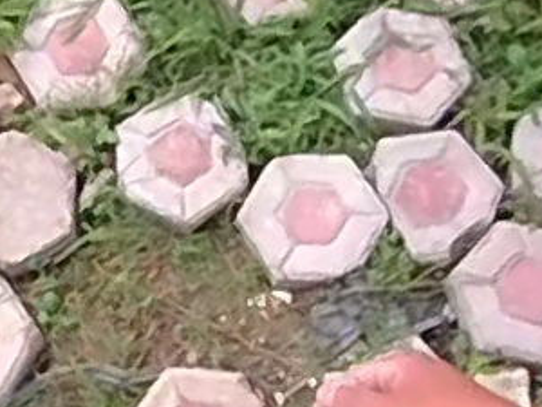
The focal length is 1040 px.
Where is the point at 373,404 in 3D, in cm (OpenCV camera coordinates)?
(6.0, 11.9, 62.4)

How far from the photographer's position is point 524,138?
162.3 cm

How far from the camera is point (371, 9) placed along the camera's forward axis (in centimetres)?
168.5

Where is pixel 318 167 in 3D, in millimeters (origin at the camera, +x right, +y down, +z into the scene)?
(70, -54, 1582)

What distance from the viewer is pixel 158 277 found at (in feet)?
5.13

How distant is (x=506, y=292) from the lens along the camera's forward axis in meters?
1.54

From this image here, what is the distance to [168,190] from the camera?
5.170ft

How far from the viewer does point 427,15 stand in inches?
65.88

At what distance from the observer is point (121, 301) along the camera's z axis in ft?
5.08

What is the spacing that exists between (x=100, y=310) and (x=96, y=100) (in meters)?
0.32

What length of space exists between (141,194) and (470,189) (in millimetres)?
492

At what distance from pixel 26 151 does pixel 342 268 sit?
1.672ft

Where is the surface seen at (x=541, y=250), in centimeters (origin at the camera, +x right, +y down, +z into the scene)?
(39.0, 6.9, 156.3)

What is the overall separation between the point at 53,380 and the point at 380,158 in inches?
23.20

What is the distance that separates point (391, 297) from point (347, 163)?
0.21 m

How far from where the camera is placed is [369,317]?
1538mm

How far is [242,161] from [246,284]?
0.19 meters

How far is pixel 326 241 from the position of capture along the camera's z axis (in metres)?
1.55
